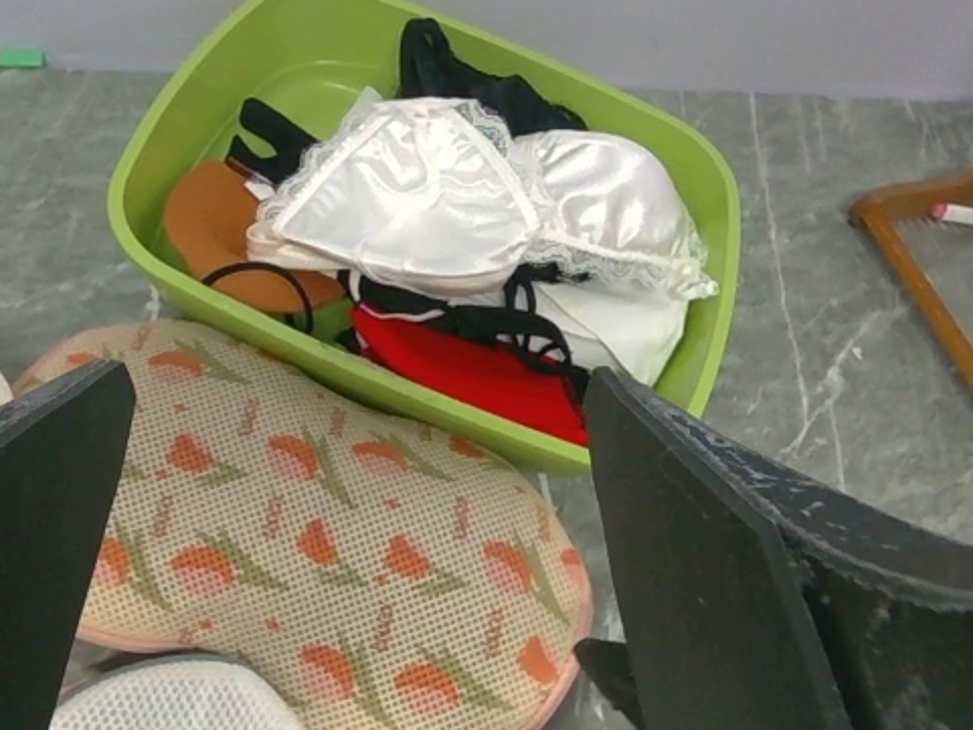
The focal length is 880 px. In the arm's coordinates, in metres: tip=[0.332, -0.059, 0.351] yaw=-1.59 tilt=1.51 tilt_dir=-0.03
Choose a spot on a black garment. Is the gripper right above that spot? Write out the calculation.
Black garment: at (439, 73)
Going straight down, the gripper lands at: (262, 694)
Error right in the image: about 0.075 m
Error up in the image: about 0.362 m
Image right, in the arm's axes = (cos(yaw), sin(yaw)) = (cos(-1.59), sin(-1.59)) = (-0.019, -1.000)
Image up, in the arm's axes = (-sin(yaw), cos(yaw)) = (1.000, -0.019)
Move = error right * image right + error up * image up = 0.075 * (-0.019, -1.000) + 0.362 * (1.000, -0.019) = (0.361, -0.082) m
New position = tip + move = (0.332, -0.059) + (0.361, -0.082) = (0.693, -0.141) m
Distance to move = sqrt(0.361^2 + (-0.082)^2) = 0.370 m
Lined up (within 0.02 m)? 0.370 >= 0.02, so no
